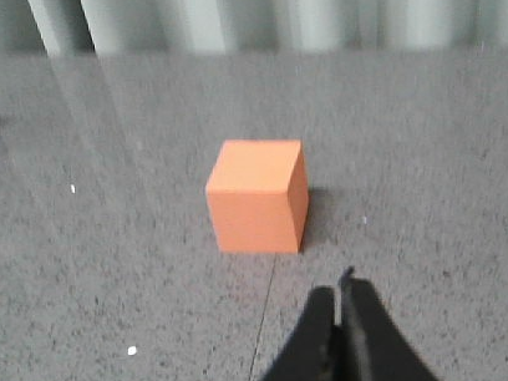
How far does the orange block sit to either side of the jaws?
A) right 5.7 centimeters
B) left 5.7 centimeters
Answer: B
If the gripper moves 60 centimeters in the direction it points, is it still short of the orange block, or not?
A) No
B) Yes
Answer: A
